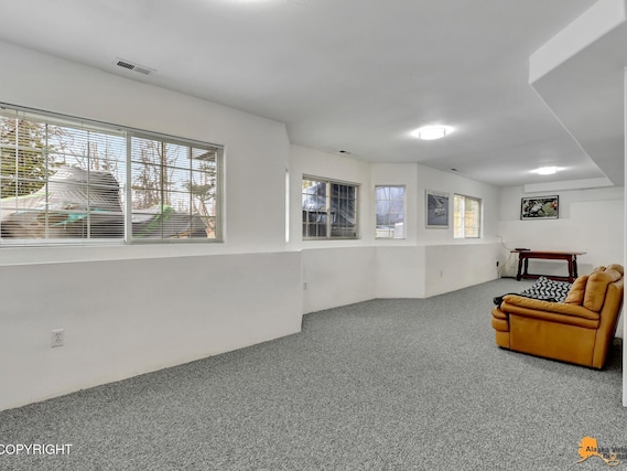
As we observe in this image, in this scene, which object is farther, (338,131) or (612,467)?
(338,131)

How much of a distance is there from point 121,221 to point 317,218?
9.57 ft

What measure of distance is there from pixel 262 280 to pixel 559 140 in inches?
171

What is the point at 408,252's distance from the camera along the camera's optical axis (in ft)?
18.9

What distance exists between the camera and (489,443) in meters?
1.84

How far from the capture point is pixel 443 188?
660 centimetres

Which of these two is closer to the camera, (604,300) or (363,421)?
(363,421)

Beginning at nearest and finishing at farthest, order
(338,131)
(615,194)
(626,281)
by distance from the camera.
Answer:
(626,281), (338,131), (615,194)

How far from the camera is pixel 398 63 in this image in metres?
2.49

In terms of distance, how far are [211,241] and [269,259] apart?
0.66 meters

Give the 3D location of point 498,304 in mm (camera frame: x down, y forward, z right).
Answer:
(718, 3427, 1910)

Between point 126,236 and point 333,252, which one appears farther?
point 333,252

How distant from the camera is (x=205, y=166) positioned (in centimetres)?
327

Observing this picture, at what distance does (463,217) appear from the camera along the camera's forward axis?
24.6 ft

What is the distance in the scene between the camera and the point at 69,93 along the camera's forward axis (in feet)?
7.96

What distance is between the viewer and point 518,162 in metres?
5.83

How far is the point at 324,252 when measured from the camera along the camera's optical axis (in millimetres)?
4933

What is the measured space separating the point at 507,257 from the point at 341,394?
8.09 meters

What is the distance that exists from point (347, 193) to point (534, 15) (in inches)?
148

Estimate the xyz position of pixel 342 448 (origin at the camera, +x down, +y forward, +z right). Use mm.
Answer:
(1163, 1787, 155)

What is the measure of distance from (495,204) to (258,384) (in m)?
8.27

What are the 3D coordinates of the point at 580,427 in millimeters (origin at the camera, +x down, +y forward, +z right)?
(1158, 2016, 1608)

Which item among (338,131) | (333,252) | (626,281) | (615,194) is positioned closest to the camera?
(626,281)
